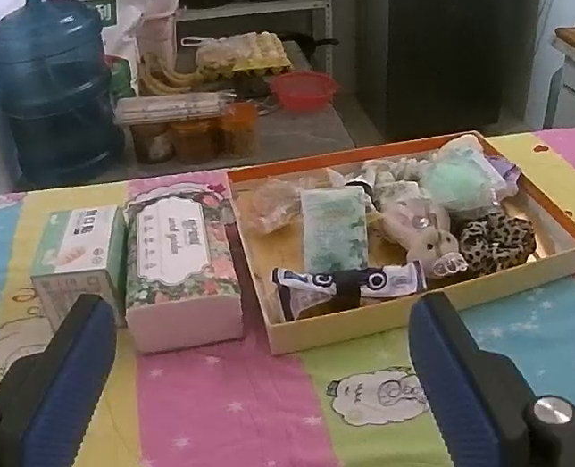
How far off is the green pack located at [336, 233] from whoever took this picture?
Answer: 17.8 in.
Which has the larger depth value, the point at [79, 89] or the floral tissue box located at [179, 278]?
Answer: The point at [79, 89].
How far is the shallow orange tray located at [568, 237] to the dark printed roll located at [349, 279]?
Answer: 8.8 in.
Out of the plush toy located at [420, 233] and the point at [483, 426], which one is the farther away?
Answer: The plush toy located at [420, 233].
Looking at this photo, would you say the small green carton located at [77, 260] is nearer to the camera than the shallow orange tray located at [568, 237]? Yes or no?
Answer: Yes.
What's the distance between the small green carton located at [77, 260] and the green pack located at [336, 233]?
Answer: 8.2 in.
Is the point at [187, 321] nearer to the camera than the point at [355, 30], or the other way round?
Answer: The point at [187, 321].
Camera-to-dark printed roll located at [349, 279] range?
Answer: 16.8 in.
